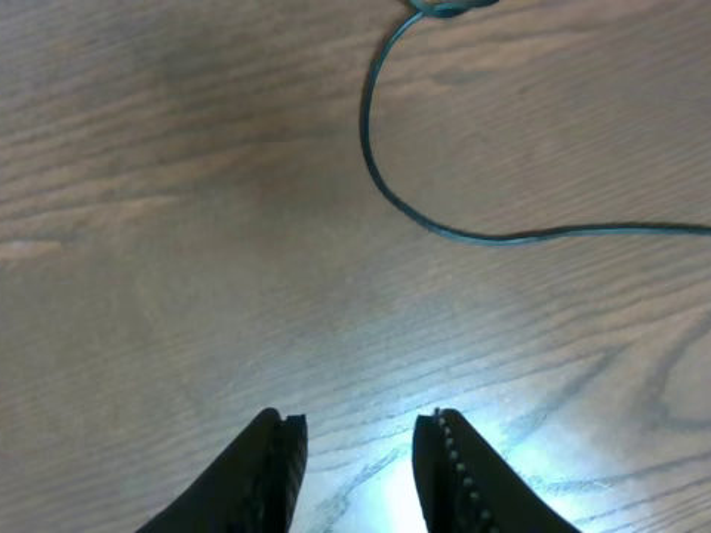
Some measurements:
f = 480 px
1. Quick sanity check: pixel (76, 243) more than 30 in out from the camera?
no
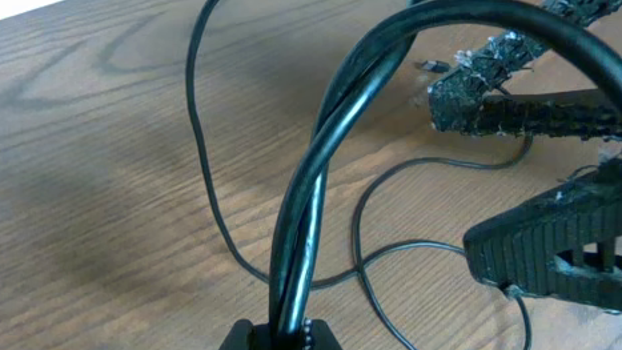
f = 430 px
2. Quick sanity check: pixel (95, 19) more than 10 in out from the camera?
yes
